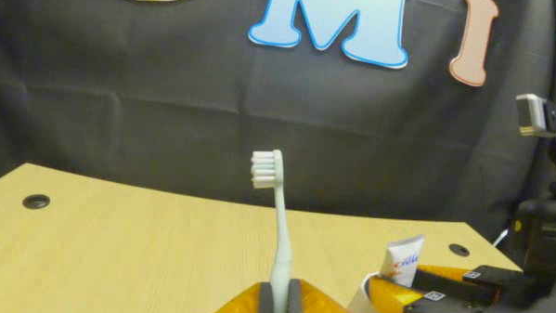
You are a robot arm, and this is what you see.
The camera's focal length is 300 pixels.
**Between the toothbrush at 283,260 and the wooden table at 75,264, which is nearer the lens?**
The toothbrush.

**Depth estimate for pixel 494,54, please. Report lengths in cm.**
Around 67.2 centimetres.

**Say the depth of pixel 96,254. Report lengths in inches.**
Around 14.3 inches.

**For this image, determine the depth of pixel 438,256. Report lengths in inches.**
Around 20.9 inches.

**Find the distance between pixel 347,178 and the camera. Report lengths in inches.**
Around 31.2 inches.

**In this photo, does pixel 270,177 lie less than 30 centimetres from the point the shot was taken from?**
Yep.

